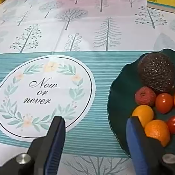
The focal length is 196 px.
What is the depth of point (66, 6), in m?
0.60
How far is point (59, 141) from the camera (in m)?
0.10
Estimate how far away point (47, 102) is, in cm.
33.5
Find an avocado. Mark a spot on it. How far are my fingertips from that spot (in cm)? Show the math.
Where the fingertips would meet: pixel (97, 124), depth ≈ 12.9 cm
Avocado: pixel (156, 72), depth ≈ 28.5 cm
Ahead = object depth − fingertip depth = 28.5 − 12.9 = 15.6 cm
Right of the fingertips ≈ 9.0 cm
Down from the fingertips ≈ -3.3 cm
Total distance = √(ahead² + right² + down²) = √(15.6² + 9.0² + (-3.3)²) = 18.3 cm
